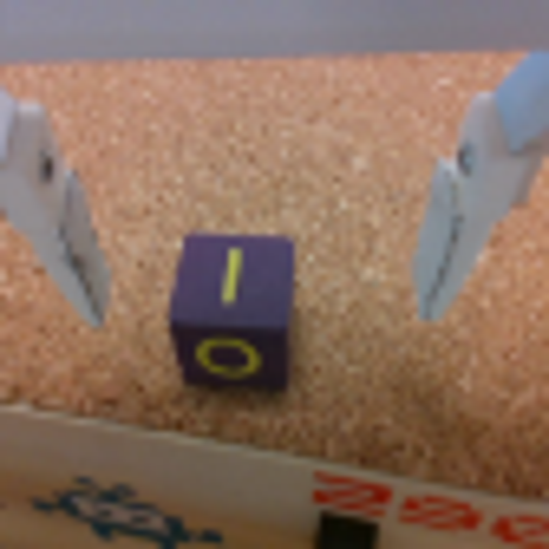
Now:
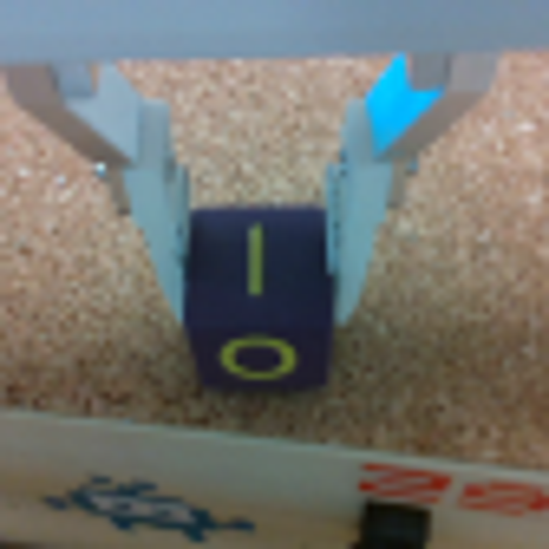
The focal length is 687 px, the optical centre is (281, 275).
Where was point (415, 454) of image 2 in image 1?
[359, 466]
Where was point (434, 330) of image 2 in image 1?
[385, 361]
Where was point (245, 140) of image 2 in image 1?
[237, 188]
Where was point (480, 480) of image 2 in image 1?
[414, 494]
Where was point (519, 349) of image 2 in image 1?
[456, 383]
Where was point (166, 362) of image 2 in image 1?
[152, 374]
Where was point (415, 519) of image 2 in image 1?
[363, 533]
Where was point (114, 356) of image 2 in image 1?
[107, 364]
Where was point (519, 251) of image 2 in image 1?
[465, 300]
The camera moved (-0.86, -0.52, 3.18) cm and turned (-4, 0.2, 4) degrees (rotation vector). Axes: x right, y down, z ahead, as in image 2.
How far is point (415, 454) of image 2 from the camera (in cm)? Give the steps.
Same point in image 1: (359, 466)
Lens distortion: small
Corrected for the turn = (359, 466) rotated by (4, -0.2, -4) degrees = (367, 410)
Disparity in x = 367 - 415 = -48 px
Pixels from centre = 367 - 281 = 86 px
Depth = (focal length * move right - pixels from centre * move ahead) / disparity = (687 * (-0.86) - 86 * 3.18) / (-48) = (-590.82 - 273.48) / (-48) = -864.3 / (-48) = 18.0 cm
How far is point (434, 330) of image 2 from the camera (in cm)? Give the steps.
Same point in image 1: (385, 361)
Lens distortion: small
Corrected for the turn = (385, 361) rotated by (4, -0.2, -4) degrees = (386, 305)
Disparity in x = 386 - 434 = -48 px
Pixels from centre = 386 - 281 = 105 px
Depth = (focal length * move right - pixels from centre * move ahead) / disparity = (687 * (-0.86) - 105 * 3.18) / (-48) = (-590.82 - 333.9) / (-48) = -924.72 / (-48) = 19.3 cm
